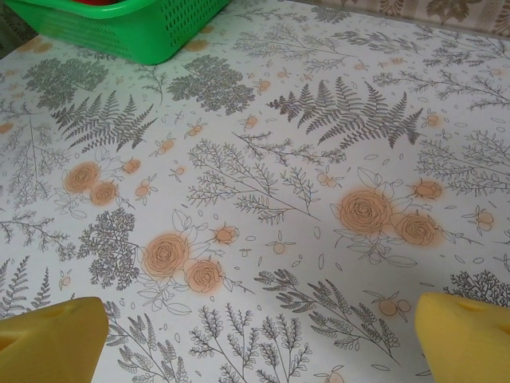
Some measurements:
**Question:** fingertips to the basket at pixel x=140, y=31 under 20 centimetres? Return a boolean.
**Answer:** False

